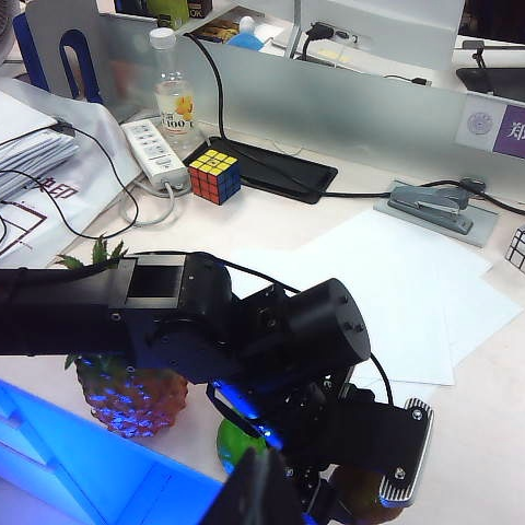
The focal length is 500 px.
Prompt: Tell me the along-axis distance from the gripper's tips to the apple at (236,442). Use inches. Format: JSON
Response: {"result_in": 9.7}

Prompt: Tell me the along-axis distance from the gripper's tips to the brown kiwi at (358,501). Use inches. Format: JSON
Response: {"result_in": 7.4}

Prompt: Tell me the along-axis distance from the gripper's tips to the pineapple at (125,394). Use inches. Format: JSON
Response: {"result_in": 10.5}

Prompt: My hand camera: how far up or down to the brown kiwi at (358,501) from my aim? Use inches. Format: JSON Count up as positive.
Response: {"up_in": -12.0}

